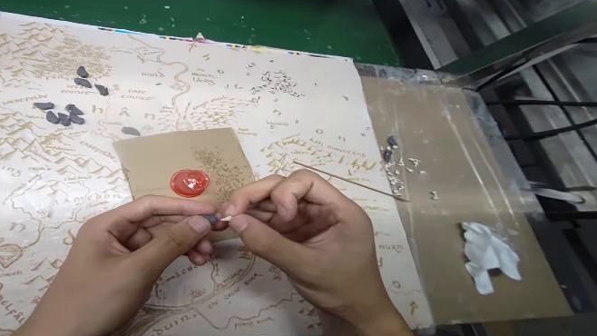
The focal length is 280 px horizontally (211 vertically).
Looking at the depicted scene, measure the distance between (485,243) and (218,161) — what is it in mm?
331

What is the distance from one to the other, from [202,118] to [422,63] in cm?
46.2

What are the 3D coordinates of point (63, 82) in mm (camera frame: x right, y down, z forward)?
(-241, -124, 233)

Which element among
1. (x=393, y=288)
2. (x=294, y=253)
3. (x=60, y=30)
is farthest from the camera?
(x=393, y=288)

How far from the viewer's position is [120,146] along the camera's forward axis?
0.252 metres

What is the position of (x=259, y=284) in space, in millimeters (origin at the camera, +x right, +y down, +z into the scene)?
(-38, 150, 304)

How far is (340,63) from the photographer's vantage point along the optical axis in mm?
470

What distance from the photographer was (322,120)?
41.7 cm

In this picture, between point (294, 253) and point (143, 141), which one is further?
point (143, 141)

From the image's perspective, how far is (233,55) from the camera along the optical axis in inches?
14.56

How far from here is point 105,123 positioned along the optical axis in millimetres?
252

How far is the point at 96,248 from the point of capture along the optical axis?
0.156m

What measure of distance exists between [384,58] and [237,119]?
0.328 meters

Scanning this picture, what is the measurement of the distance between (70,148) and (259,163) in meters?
0.213

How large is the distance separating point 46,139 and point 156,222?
0.534 ft

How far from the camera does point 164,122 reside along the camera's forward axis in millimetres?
291

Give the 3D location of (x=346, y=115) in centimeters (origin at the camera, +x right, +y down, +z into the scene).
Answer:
(6.1, -9.5, 44.2)

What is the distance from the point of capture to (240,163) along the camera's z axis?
1.066 ft

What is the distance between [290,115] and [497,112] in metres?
0.384

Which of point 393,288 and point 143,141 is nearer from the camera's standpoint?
point 143,141

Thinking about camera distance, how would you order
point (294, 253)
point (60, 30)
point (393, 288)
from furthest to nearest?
point (393, 288), point (60, 30), point (294, 253)

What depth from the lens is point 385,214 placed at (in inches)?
16.56

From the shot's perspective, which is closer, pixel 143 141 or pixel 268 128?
pixel 143 141
